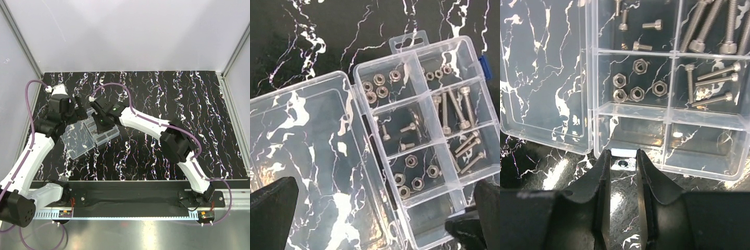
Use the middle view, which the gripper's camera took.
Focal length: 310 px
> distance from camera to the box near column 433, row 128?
13 inches
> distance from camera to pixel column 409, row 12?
15 inches
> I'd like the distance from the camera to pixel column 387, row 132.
14 inches
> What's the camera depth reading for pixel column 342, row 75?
14 inches
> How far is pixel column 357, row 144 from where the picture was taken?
14 inches
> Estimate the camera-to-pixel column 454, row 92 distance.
15 inches
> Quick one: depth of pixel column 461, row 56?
15 inches
